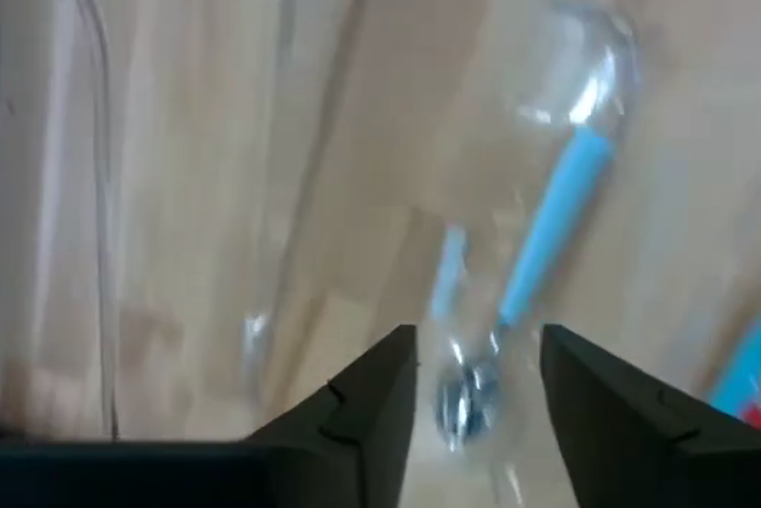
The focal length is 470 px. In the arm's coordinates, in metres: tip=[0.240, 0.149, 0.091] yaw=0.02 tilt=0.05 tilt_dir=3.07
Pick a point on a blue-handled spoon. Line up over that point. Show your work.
Blue-handled spoon: pixel (529, 279)
Where the gripper would land: (476, 225)
Error right in the picture ~ 0.025 m
Error up in the picture ~ -0.026 m
Picture right, in the arm's axes = (cos(yaw), sin(yaw)) = (cos(0.02), sin(0.02)) = (1.000, 0.020)
Picture up, in the arm's axes = (-sin(yaw), cos(yaw)) = (-0.020, 1.000)
Move = error right * picture right + error up * picture up = 0.025 * (1.000, 0.020) + (-0.026) * (-0.020, 1.000) = (0.026, -0.025) m
Target = tip + move = (0.240, 0.149) + (0.026, -0.025) = (0.266, 0.124) m
Distance to move = sqrt(0.026**2 + (-0.025)**2) = 0.036 m
Lined up before the move (within 0.02 m)? 0.036 >= 0.02, so no
